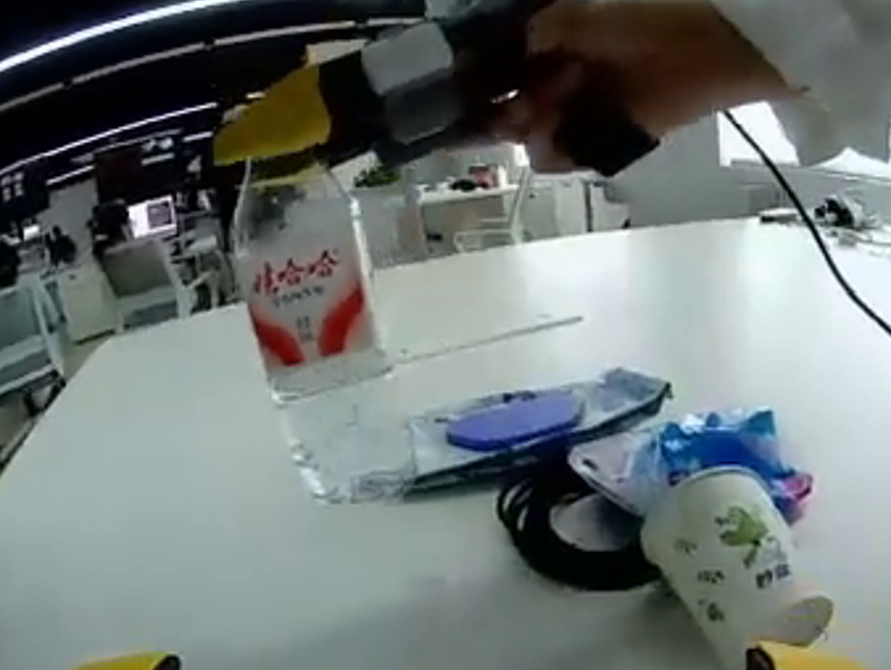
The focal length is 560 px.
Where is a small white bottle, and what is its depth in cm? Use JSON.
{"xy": [301, 262], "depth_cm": 20.7}
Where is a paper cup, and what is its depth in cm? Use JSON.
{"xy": [718, 536], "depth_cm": 21.5}
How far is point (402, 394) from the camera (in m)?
0.539
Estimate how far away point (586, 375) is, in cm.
52.7
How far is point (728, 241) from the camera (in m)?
1.154
